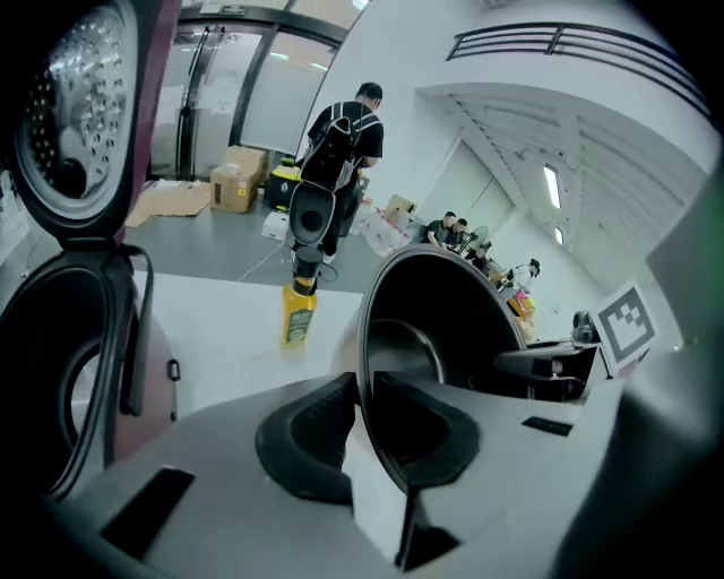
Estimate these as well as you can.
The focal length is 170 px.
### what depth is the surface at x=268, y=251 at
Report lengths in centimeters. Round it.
about 152 cm

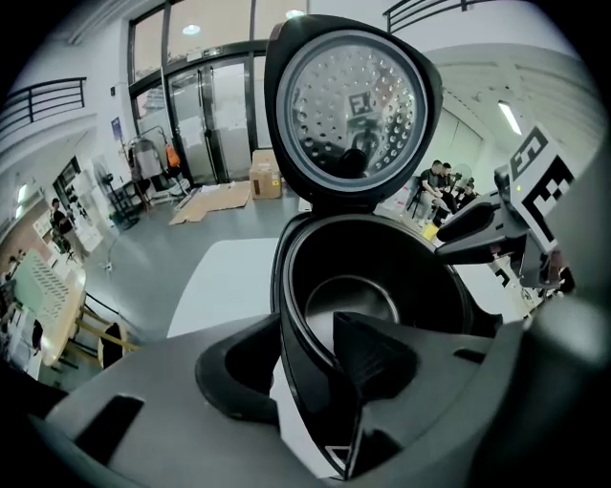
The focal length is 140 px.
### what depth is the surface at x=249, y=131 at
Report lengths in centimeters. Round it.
about 213 cm

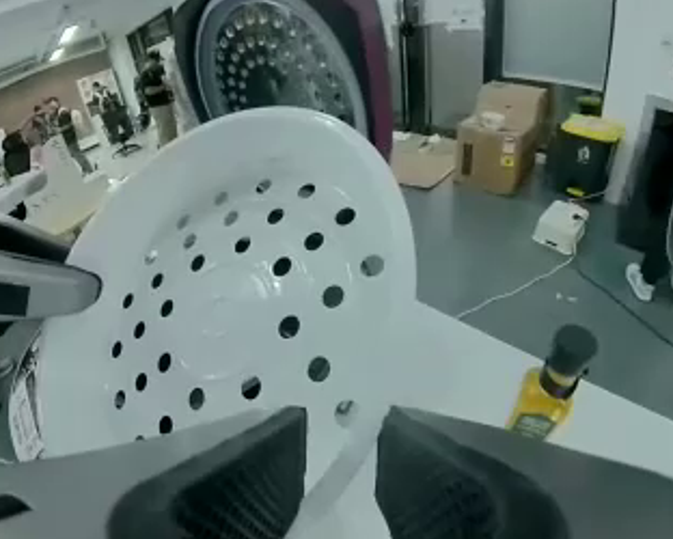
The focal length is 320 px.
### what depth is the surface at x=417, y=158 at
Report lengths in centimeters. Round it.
about 278 cm

